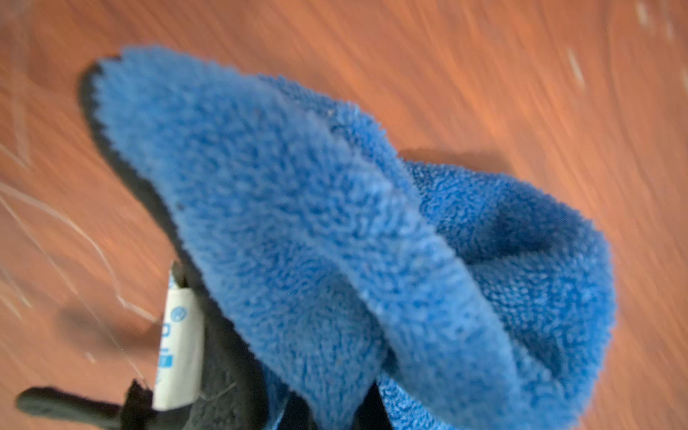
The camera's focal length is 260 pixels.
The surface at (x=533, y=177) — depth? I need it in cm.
about 8.6 cm
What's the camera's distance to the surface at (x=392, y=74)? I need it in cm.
about 7.9 cm
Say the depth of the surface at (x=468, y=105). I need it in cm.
about 8.1 cm
